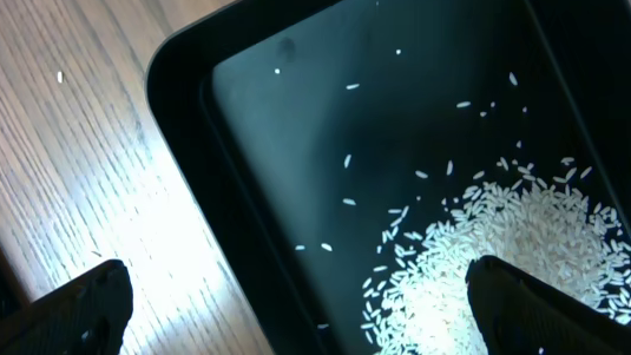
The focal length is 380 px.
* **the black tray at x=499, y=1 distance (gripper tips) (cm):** 16.5
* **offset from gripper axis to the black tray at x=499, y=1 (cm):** right: 9.7, up: 5.3
